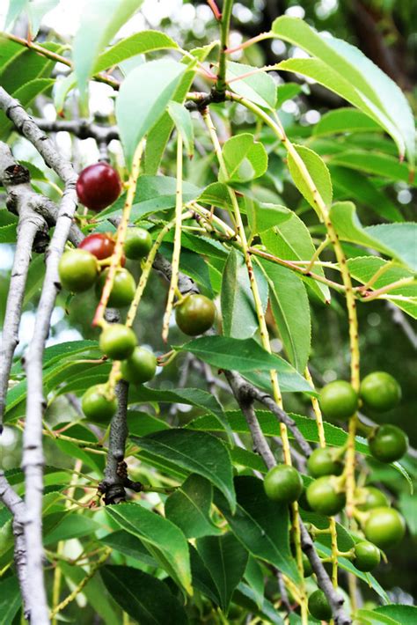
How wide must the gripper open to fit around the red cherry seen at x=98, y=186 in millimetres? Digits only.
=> 10
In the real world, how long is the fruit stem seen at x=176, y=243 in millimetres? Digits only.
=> 45
